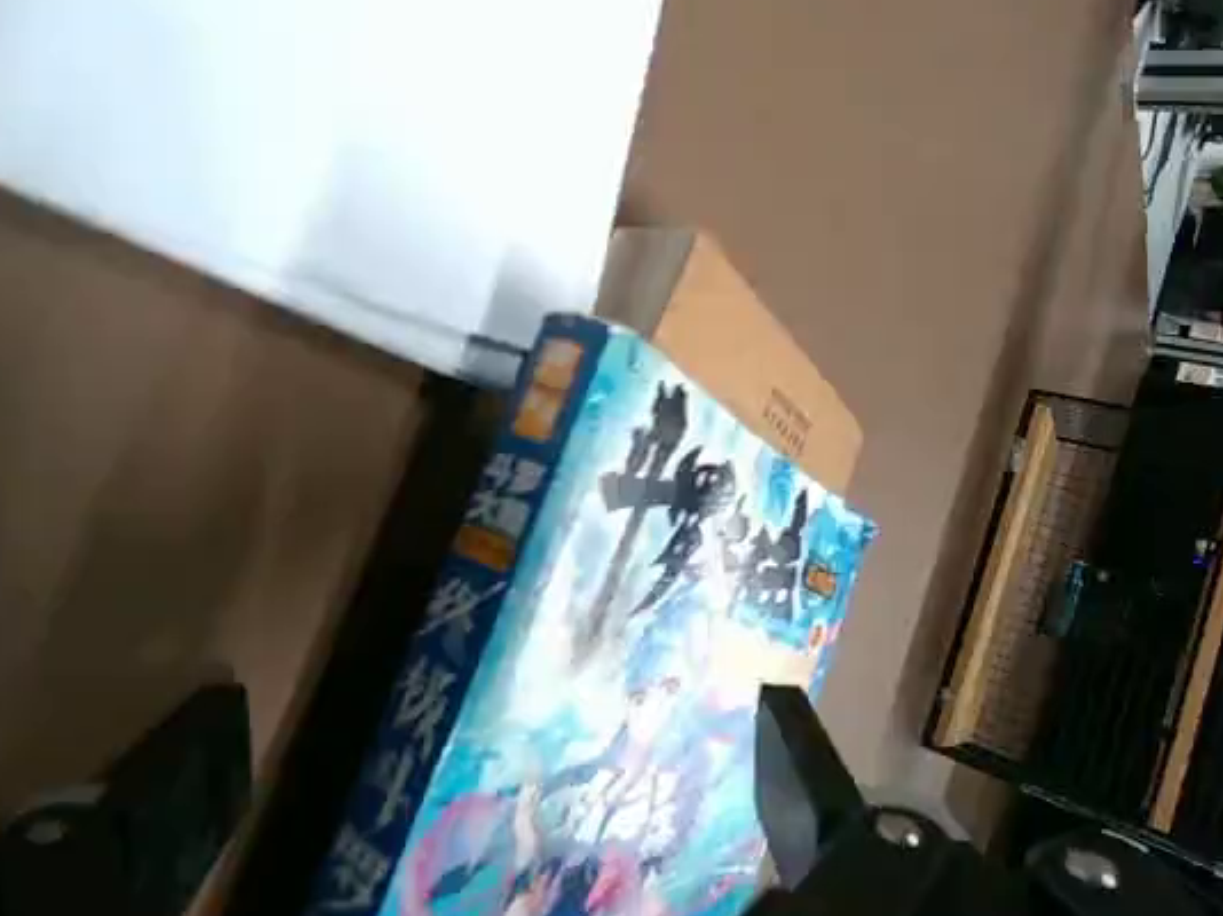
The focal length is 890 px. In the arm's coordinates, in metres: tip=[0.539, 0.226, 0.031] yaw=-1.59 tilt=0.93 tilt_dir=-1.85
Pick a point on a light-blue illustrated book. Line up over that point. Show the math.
Light-blue illustrated book: at (621, 743)
Spot straight below the gripper: (508, 699)
Error right in the picture ≈ 0.025 m
Error up in the picture ≈ -0.023 m
Picture right, in the arm's axes = (cos(yaw), sin(yaw)) = (cos(-1.59), sin(-1.59)) = (-0.019, -1.000)
Picture up, in the arm's axes = (-sin(yaw), cos(yaw)) = (1.000, -0.019)
Move = error right × picture right + error up × picture up = 0.025 × (-0.019, -1.000) + (-0.023) × (1.000, -0.019) = (-0.023, -0.025) m
Target = tip + move = (0.539, 0.226) + (-0.023, -0.025) = (0.516, 0.201) m
Distance to move = √((-0.023)² + (-0.025)²) = 0.034 m
Lined up before the move (within 0.02 m)? 0.034 ≥ 0.02, so no
